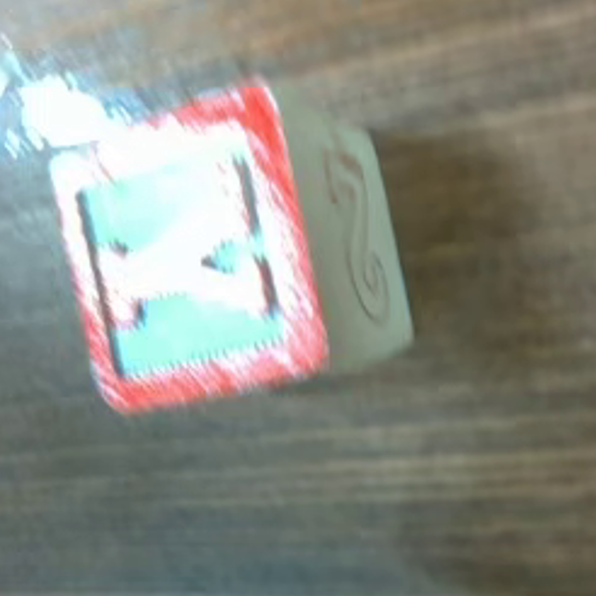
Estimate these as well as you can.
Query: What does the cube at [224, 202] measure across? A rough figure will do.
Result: I'd estimate 4 cm.
